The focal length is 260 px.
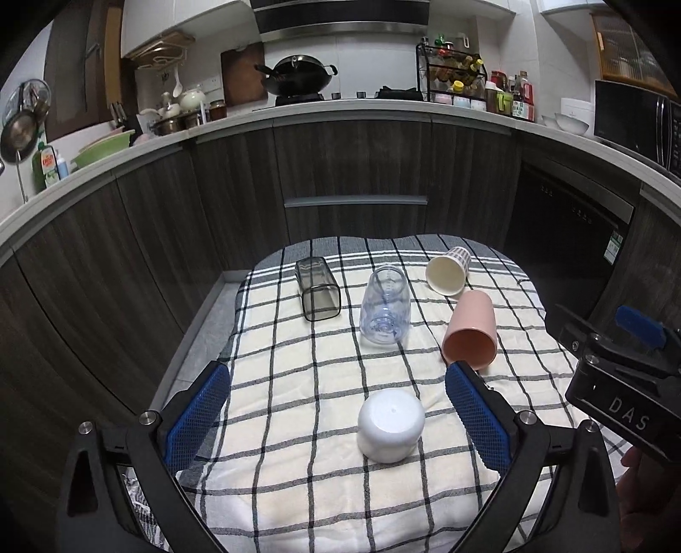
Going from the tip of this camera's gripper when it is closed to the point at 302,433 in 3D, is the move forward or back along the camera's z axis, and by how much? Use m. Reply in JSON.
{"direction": "forward", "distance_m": 0.134}

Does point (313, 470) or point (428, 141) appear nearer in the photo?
point (313, 470)

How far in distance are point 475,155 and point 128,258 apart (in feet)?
4.240

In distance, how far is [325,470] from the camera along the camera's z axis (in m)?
0.227

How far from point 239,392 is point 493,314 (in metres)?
0.362

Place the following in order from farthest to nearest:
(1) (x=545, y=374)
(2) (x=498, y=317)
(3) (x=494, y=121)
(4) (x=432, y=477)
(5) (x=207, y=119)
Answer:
(5) (x=207, y=119), (3) (x=494, y=121), (2) (x=498, y=317), (1) (x=545, y=374), (4) (x=432, y=477)

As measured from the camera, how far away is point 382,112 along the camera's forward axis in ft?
2.562

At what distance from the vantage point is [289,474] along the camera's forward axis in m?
0.224

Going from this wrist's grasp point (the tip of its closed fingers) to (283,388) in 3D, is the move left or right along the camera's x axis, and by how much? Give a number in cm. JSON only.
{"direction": "left", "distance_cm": 6.9}

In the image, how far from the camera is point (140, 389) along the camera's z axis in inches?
24.67

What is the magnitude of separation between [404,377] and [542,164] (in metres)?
0.929

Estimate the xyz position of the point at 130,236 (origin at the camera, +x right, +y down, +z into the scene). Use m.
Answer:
(-0.644, -0.164, 0.617)

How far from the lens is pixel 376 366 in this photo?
335 mm

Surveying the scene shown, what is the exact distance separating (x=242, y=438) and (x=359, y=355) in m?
0.190

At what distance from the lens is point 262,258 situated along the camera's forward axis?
1217mm

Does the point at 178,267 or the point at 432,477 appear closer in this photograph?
the point at 432,477

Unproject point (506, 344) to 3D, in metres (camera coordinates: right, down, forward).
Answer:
(0.261, 0.086, 0.337)

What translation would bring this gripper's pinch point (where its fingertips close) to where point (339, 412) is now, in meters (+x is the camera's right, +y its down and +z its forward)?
(0.002, 0.110, 0.154)

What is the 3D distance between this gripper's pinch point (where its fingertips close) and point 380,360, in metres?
0.229

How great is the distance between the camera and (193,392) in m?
0.078

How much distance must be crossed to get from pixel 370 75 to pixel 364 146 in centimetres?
69.2

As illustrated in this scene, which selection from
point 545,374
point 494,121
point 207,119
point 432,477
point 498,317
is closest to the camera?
point 432,477

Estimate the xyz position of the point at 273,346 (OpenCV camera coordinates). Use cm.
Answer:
(-9.5, 8.4, 37.2)

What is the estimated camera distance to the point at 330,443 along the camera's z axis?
25.3cm

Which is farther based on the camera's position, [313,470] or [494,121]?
[494,121]

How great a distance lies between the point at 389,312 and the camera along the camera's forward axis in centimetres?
33.2

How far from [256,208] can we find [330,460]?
1034mm
